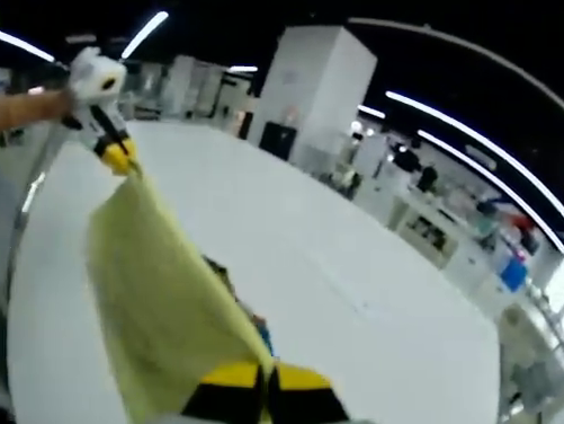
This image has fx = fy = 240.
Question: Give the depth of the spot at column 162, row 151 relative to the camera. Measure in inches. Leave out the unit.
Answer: 35.8

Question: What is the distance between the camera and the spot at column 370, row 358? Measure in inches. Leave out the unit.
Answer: 12.7

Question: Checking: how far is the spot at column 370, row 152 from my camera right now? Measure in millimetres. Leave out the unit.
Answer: 2348

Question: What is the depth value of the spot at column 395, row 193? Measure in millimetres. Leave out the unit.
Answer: 2200

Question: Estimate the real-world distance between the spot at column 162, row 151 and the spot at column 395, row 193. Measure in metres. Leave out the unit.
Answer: 2.090

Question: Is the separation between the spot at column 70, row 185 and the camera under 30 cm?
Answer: Nope.

